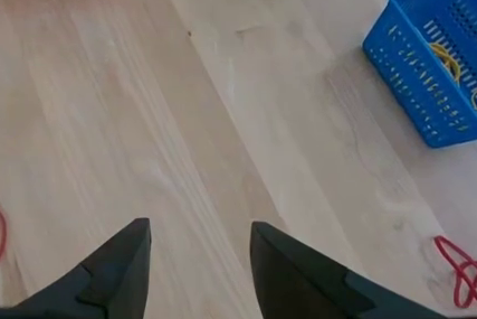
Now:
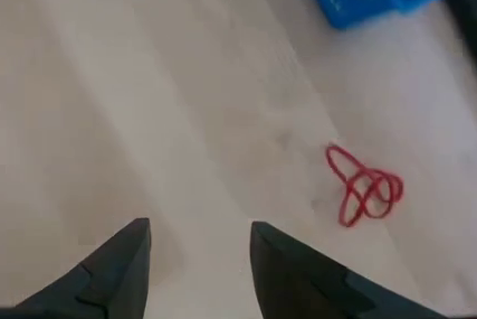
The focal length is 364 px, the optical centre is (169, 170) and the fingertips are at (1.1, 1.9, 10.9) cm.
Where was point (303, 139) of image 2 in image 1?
[416, 229]
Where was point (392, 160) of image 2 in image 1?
out of view
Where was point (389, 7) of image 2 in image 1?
out of view
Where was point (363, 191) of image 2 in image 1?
[471, 278]
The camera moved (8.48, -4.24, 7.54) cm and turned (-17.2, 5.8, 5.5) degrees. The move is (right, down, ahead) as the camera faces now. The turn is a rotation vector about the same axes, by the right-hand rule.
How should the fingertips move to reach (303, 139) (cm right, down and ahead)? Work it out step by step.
Same point in image 1: (416, 229)
Lens distortion: small
Corrected for the turn = (416, 229) rotated by (17.2, -5.8, -5.5) degrees = (366, 98)
Parallax in x = 366 - 303 = 63 px
Pixels from centre = 366 - 169 = 197 px
Depth = (focal length · move right - pixels from centre · move ahead) / parallax = (364 · 8.48 - 197 · 7.54) / 63 = (3086.72 - 1485.38) / 63 = 1601.34 / 63 = 25.4 cm
Right of the camera = (x - centre x) · depth / focal length = (303 - 169) · 25.4 / 364 = 9.4 cm
Down from the camera = (y - centre y) · depth / focal length = (139 - 170) · 25.4 / 364 = -2.2 cm
Offset = (right, down, depth) - fingertips = (9.4, -2.2, 25.4) - (1.1, 1.9, 10.9) = (8.3, -4.1, 14.5) cm
If I closed now, would that point be between the fingertips? no
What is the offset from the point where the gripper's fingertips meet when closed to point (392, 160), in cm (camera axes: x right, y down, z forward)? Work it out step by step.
Same point in image 1: out of view, so can't triangulate
Depth ≈ 26.7 cm
Right of the camera ≈ 16.5 cm
Down from the camera ≈ -0.8 cm
Offset = (right, down, depth) - fingertips = (16.5, -0.8, 26.7) - (1.1, 1.9, 10.9) = (15.4, -2.7, 15.8) cm
If I closed now, would that point be between the fingertips? no
